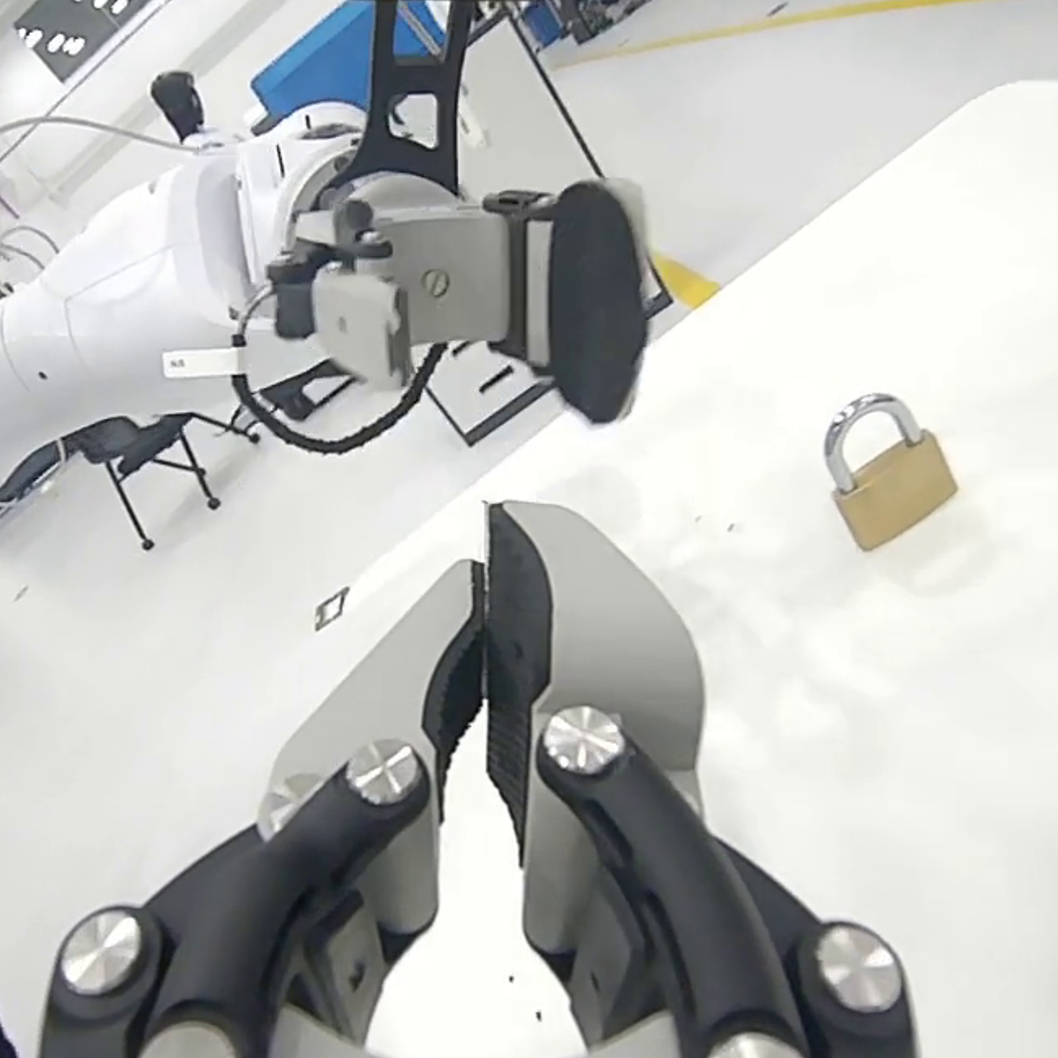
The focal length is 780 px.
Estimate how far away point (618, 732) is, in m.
0.087
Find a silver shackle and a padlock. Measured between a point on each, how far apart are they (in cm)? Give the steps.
Silver shackle: at (879, 400), depth ≈ 29.2 cm
Padlock: at (900, 484), depth ≈ 30.1 cm
Difference across the image ≈ 3.4 cm
Depth difference = 30.1 − 29.2 = 0.9 cm
Total distance = √(difference across the image² + depth difference²) = √(3.4² + 0.9²) = 3.5 cm
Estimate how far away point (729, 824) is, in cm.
27.4
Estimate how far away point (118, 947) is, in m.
0.070
